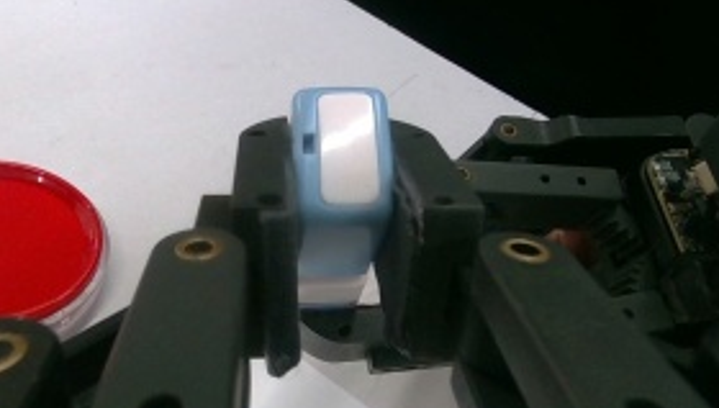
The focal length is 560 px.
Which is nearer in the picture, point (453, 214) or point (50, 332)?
point (50, 332)

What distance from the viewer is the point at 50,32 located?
29.7 centimetres

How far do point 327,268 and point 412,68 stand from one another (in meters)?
0.371

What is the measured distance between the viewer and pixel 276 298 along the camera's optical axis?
0.085 m

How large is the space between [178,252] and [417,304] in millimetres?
39

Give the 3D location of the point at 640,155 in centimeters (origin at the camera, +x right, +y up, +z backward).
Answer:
(7.8, 1.3, -16.7)

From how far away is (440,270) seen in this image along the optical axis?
0.289 feet

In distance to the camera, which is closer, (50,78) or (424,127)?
(50,78)

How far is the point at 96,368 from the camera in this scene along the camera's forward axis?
0.071 m

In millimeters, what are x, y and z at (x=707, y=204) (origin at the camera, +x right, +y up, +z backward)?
(87, 0, -152)

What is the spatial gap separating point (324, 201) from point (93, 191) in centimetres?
17.4

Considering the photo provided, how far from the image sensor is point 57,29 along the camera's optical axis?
0.989 ft

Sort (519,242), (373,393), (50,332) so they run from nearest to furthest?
(50,332), (519,242), (373,393)

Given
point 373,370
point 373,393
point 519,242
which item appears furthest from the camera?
point 373,393

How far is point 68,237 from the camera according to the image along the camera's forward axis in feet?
0.635

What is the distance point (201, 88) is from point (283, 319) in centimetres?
25.9

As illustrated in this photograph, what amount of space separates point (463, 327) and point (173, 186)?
0.196 m

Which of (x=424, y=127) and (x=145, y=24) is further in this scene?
(x=424, y=127)

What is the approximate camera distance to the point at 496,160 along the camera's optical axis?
165 mm

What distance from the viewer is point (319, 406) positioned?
0.669ft

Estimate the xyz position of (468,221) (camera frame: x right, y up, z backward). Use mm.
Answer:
(16, -3, -85)

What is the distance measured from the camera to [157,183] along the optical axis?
250mm

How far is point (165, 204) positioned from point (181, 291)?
18.8 centimetres
